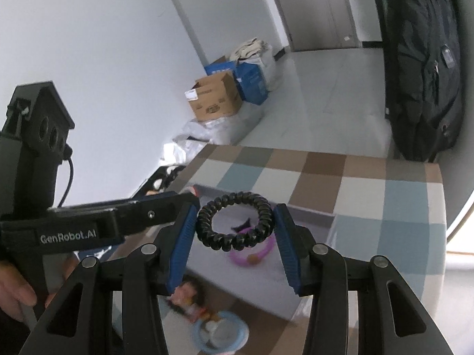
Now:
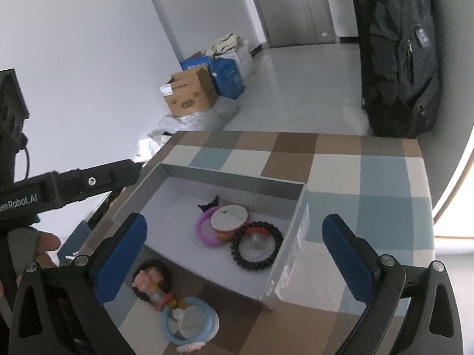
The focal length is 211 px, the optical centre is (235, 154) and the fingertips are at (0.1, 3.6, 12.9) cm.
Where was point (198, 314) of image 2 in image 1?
[230, 326]
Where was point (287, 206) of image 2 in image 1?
[319, 234]
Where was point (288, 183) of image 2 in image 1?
[321, 214]
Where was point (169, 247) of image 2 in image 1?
[202, 265]
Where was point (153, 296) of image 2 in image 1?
[188, 309]
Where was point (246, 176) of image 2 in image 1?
[280, 203]
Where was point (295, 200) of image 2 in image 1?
[326, 229]
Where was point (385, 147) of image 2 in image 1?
[409, 171]
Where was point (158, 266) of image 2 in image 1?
[191, 281]
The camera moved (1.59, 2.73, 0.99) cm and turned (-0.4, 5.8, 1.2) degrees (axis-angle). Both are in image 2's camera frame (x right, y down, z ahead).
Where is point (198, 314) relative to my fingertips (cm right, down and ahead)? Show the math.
Match in image 1: (230, 326)
Lens distortion: too large to triangulate
Depth by eye ≈ 15.0 cm
Right of the camera ≈ -3.5 cm
Down from the camera ≈ 14.7 cm
From the fingertips = (right, down, depth) - fingertips = (-3.5, 14.7, 15.0) - (0.1, 3.6, 12.9) = (-3.6, 11.1, 2.1) cm
Between the fingers? no
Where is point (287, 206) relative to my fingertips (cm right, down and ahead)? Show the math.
Match in image 1: (319, 234)
Lens distortion: too large to triangulate
Depth by eye ≈ 18.9 cm
Right of the camera ≈ 4.9 cm
Down from the camera ≈ 5.0 cm
From the fingertips = (right, down, depth) - fingertips = (4.9, 5.0, 18.9) - (0.1, 3.6, 12.9) = (4.8, 1.4, 6.0) cm
Between the fingers? no
